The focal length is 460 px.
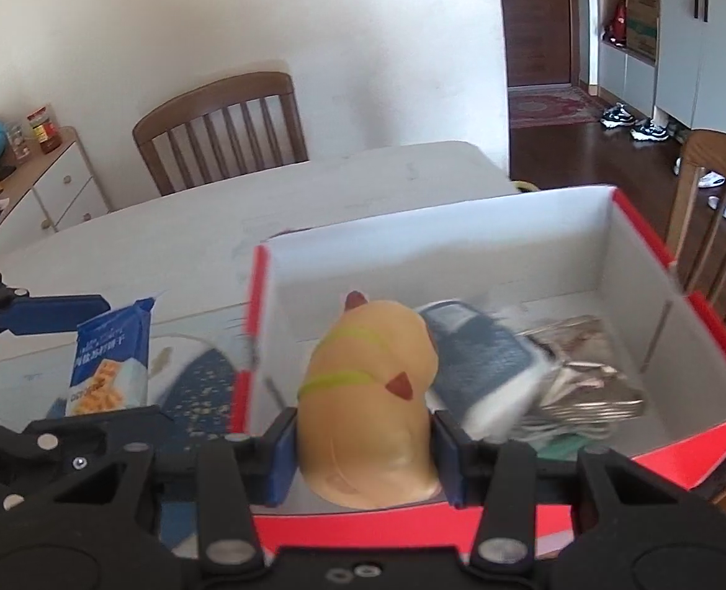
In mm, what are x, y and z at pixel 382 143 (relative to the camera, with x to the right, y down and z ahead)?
(55, -432, 1268)

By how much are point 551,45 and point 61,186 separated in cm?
281.4

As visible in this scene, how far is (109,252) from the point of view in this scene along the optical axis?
0.581 metres

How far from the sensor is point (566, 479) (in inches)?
3.16

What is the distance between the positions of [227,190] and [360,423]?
1.918ft

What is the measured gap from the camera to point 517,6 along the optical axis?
232.6 centimetres

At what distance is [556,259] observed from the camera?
1.128ft

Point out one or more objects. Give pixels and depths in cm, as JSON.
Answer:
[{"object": "tan rubber toy", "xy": [367, 402], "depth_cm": 11.1}, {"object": "dark blue patterned mat", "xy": [200, 390], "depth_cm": 36.9}, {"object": "low cabinet", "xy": [26, 198], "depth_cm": 87.8}, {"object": "box", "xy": [702, 322], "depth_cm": 21.0}, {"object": "silvery foil packet", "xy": [584, 378], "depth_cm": 24.7}, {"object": "dark blue packet", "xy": [479, 365], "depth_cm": 23.7}]

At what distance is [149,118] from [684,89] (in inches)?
87.81

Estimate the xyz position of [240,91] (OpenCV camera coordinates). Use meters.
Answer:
(-0.313, -0.522, 1.076)

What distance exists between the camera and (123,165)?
1.219 m

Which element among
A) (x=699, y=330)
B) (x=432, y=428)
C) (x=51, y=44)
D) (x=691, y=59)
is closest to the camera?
(x=432, y=428)

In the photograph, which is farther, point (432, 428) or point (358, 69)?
point (358, 69)

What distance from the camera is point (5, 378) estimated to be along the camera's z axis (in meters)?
0.446

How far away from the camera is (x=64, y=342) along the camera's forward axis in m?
0.465

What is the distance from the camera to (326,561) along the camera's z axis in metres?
0.054

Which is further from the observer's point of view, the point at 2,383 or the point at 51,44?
the point at 51,44

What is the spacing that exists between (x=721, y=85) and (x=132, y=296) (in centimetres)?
220.7
